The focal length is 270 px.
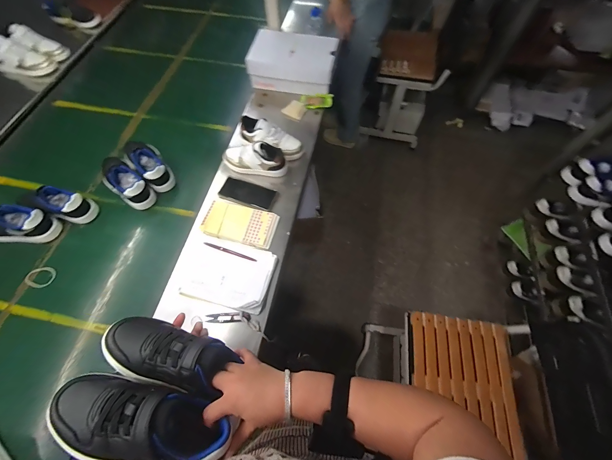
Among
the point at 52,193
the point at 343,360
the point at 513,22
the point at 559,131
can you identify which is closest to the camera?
the point at 52,193

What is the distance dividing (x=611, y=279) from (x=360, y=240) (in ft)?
3.030

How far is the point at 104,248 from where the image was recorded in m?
0.870

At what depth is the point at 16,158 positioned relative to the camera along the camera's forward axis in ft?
3.006

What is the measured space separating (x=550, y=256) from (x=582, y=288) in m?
0.133

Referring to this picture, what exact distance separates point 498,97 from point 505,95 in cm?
6.3

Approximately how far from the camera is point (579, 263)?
37.62 inches

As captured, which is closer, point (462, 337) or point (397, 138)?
point (462, 337)

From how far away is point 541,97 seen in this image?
5.983ft

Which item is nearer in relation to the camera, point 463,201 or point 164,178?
point 164,178

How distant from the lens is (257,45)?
2.967 feet

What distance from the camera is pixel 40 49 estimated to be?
102.8cm

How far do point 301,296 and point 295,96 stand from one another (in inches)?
33.05

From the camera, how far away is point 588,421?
25.31 inches

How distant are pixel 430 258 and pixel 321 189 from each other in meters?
0.702

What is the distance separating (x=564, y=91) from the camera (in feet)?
5.644

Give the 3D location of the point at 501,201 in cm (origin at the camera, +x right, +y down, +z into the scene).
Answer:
(116.4, -17.1, 162.7)

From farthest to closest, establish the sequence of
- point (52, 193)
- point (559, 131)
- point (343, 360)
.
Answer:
1. point (559, 131)
2. point (343, 360)
3. point (52, 193)

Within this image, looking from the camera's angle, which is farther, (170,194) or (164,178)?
(170,194)

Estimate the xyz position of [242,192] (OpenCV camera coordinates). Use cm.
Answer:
(-20.4, -12.1, 87.5)

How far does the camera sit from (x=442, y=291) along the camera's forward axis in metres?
1.357

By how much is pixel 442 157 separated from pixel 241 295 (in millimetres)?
1673

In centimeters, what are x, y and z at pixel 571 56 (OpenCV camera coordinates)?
(156.4, -102.0, 160.8)
